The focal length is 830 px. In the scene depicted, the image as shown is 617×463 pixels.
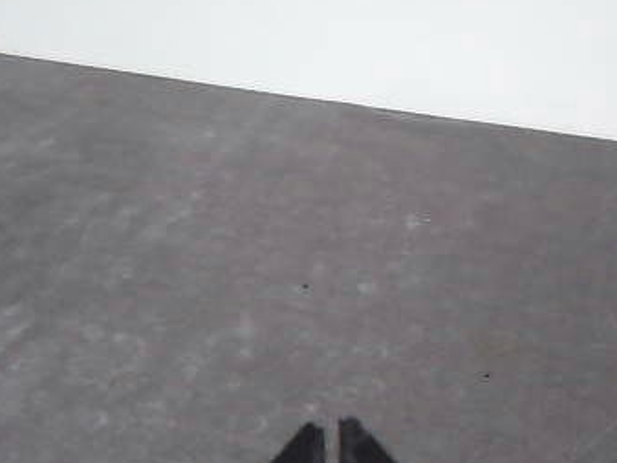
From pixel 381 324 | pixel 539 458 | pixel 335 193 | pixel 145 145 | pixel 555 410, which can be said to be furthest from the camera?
pixel 145 145

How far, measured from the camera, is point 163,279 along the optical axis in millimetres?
544

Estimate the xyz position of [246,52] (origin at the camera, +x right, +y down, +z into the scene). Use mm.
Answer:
(-59, -169, 788)

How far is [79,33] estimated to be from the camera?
32.42 inches

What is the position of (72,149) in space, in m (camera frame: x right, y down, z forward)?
(-0.194, -0.068, 0.690)

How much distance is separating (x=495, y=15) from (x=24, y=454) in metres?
0.518

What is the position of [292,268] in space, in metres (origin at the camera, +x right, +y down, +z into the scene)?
(-0.011, 0.025, 0.559)

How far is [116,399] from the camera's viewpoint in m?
0.451

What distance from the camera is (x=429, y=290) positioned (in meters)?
0.544

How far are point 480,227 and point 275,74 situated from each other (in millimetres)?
282

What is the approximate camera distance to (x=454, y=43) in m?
0.734

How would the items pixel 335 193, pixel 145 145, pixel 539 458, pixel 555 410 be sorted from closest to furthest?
pixel 539 458 → pixel 555 410 → pixel 335 193 → pixel 145 145

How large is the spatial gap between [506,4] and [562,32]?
0.054 meters

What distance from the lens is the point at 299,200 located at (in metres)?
0.634

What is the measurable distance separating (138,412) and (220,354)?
0.063 metres

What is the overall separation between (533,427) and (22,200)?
398 mm

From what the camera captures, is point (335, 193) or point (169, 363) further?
point (335, 193)

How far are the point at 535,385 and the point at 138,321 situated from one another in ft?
0.785

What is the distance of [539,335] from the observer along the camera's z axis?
1.664 ft

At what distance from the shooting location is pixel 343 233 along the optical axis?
59.7 cm

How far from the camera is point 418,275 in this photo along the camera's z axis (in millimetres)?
558

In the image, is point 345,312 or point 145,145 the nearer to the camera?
point 345,312

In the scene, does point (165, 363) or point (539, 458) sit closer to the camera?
point (539, 458)
